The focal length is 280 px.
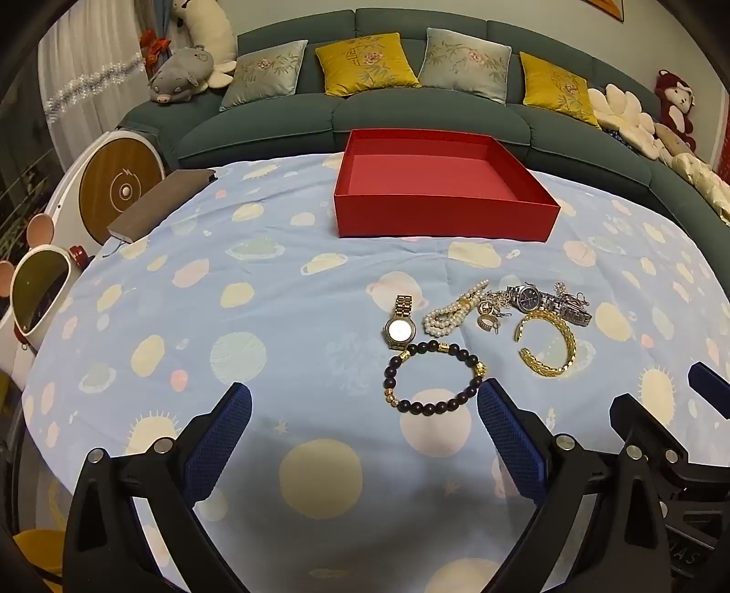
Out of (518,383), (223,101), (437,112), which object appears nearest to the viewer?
(518,383)

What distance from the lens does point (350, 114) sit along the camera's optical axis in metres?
0.799

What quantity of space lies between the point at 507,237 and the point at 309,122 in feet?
2.802

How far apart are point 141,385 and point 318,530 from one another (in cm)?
18.7

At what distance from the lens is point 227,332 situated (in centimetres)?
21.4

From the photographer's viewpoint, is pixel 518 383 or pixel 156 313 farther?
pixel 156 313

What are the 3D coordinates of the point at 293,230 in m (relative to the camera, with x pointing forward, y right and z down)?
(0.299, -0.081, -0.084)

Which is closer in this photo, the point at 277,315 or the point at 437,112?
the point at 277,315

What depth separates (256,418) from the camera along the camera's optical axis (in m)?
0.169

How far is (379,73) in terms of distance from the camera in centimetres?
90.5

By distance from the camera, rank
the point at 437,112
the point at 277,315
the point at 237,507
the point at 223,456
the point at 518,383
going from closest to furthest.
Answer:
the point at 223,456
the point at 237,507
the point at 518,383
the point at 277,315
the point at 437,112

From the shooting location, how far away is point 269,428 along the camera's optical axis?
0.165 metres

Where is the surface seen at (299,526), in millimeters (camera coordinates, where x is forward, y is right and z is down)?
(124, -39, 128)

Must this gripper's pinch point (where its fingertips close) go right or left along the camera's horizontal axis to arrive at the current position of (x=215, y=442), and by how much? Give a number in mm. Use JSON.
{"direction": "left", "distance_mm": 49}

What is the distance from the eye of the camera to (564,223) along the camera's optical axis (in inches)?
11.76

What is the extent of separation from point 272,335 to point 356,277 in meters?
0.088

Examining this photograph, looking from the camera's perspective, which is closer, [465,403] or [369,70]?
[465,403]

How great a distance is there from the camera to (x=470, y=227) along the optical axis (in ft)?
0.872

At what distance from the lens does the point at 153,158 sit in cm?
80.4

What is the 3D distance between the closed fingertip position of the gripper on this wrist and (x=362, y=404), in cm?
5.3

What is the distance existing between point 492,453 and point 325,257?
21.7 cm

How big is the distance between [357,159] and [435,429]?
15.90 inches

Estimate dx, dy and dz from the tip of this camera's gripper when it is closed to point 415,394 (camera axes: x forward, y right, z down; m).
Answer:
(0.048, 0.033, 0.023)

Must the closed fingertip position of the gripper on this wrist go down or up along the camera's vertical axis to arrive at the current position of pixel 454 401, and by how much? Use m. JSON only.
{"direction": "down", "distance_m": 0.026}

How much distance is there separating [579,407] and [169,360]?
33.1 cm

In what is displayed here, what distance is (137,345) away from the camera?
0.675ft

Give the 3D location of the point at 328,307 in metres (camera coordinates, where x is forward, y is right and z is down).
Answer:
(0.227, -0.031, 0.000)
